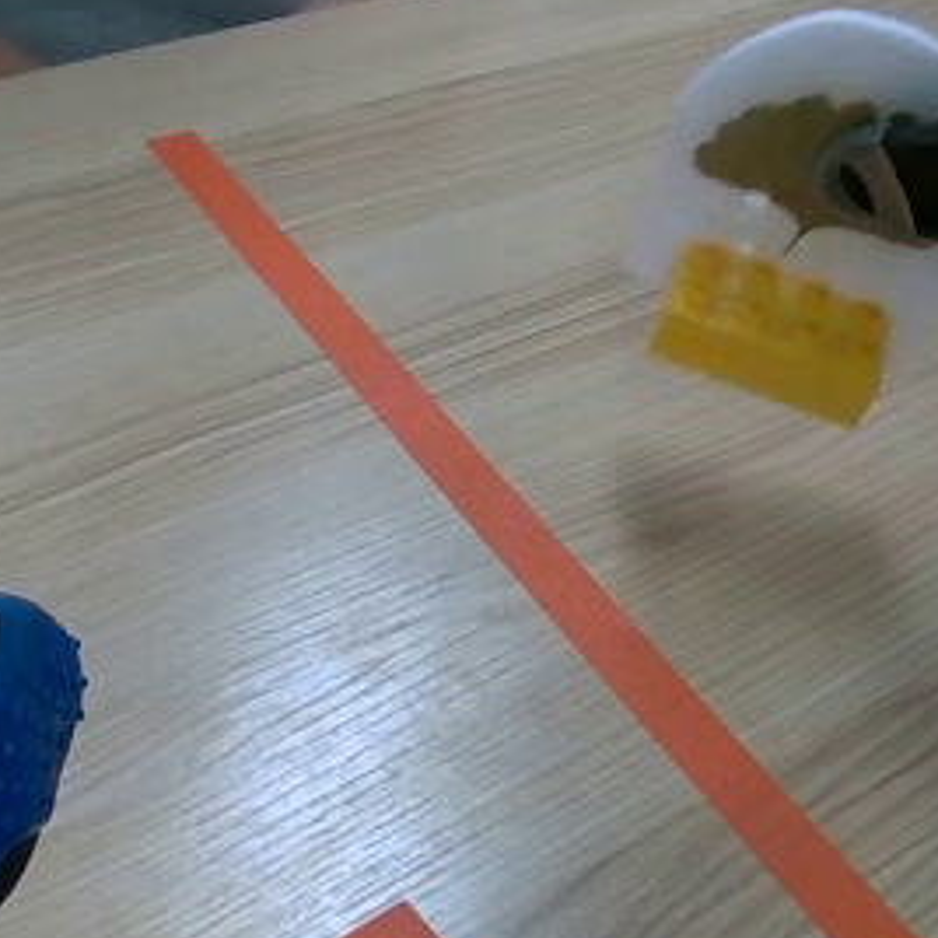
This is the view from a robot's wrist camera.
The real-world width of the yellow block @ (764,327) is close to 3.2 centimeters.
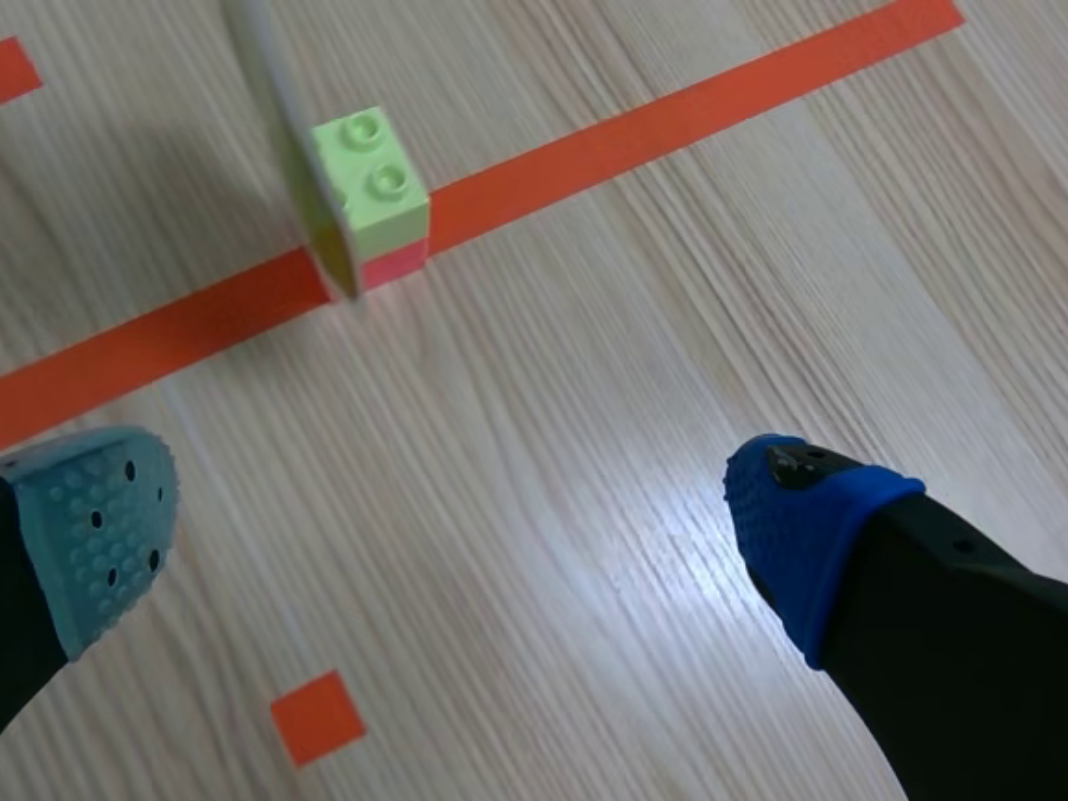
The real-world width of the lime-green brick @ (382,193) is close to 2.0 centimeters.
